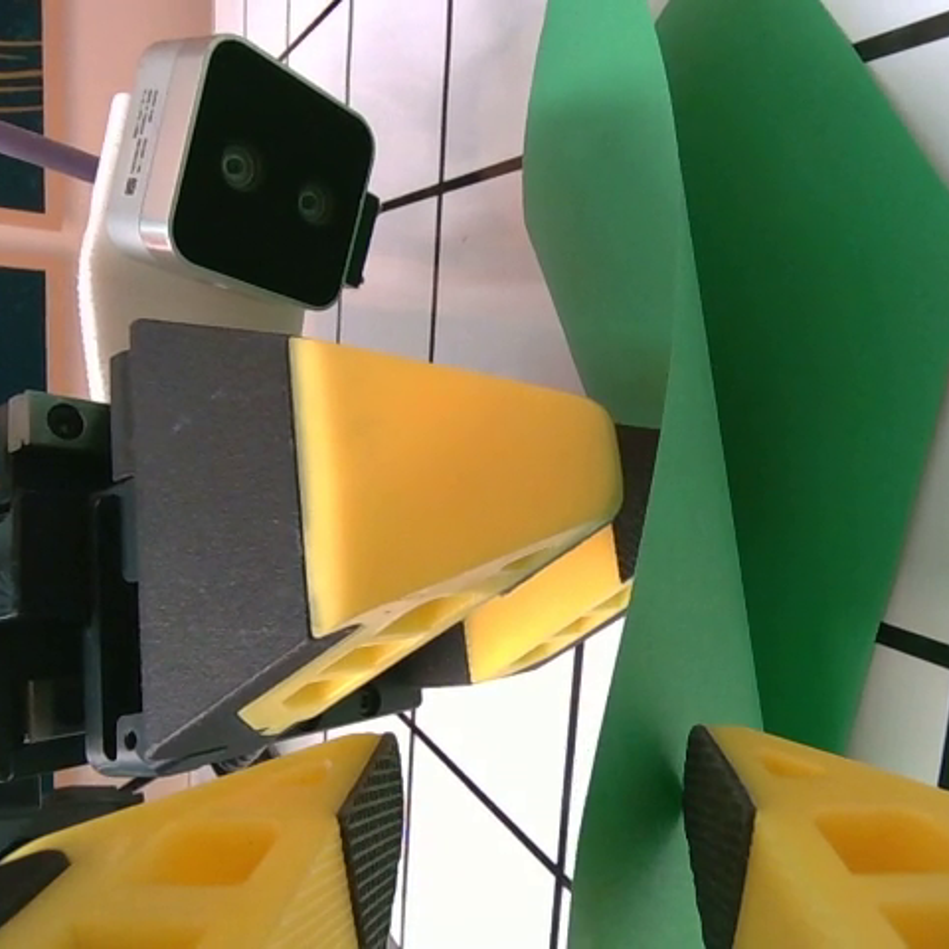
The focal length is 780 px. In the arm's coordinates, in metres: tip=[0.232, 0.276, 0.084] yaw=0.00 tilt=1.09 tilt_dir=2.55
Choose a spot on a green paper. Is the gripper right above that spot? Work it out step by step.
Green paper: pixel (837, 252)
Where the gripper would land: (907, 691)
Error right in the image ~ -0.007 m
Error up in the image ~ 0.077 m
Image right, in the arm's axes = (cos(yaw), sin(yaw)) = (cos(0.00), sin(0.00)) = (1.000, 0.000)
Image up, in the arm's axes = (-sin(yaw), cos(yaw)) = (0.000, 1.000)
Move = error right * image right + error up * image up = -0.007 * (1.000, 0.000) + 0.077 * (0.000, 1.000) = (-0.007, 0.077) m
Goal = tip + move = (0.232, 0.276) + (-0.007, 0.077) = (0.225, 0.353) m
Distance to move = sqrt((-0.007)**2 + 0.077**2) = 0.077 m
Lined up (within 0.02 m)? 0.077 >= 0.02, so no
